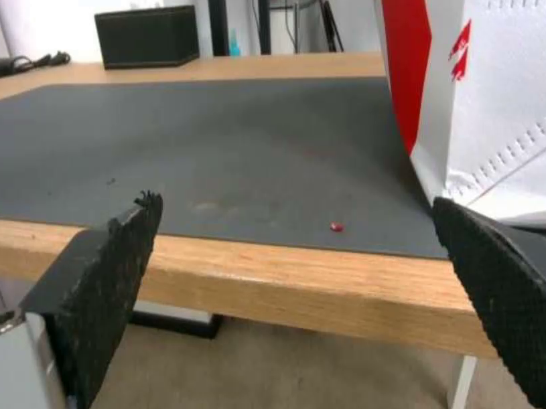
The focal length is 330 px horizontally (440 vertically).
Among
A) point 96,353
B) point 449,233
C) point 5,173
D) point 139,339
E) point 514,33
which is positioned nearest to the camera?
point 96,353

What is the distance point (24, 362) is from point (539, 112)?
25.3 cm

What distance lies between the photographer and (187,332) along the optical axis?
1275mm

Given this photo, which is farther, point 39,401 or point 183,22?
point 183,22

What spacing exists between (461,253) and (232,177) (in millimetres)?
229

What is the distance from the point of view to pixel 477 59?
194 millimetres

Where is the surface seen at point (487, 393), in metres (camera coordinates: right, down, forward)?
(0.665, 0.439, 1.005)

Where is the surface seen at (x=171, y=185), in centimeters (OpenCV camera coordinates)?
(-9.6, -1.3, 30.9)

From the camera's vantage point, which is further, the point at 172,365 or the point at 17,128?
the point at 172,365

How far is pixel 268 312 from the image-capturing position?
8.91 inches

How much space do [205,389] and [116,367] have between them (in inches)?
13.93

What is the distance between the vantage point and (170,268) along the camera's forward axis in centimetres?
23.2

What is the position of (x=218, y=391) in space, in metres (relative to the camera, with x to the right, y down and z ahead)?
(-0.181, 0.467, 1.082)

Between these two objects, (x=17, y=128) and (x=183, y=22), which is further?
(x=183, y=22)

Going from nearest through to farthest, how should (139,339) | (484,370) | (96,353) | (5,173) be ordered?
(96,353)
(5,173)
(484,370)
(139,339)

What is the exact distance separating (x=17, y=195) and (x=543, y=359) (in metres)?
0.401

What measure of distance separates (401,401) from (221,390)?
0.575 metres

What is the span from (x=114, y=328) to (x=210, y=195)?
203mm

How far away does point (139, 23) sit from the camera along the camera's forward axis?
742mm

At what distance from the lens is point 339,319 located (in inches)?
8.49

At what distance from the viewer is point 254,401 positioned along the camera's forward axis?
104.6 centimetres

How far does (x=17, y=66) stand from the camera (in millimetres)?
870

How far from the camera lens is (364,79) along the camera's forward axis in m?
0.539
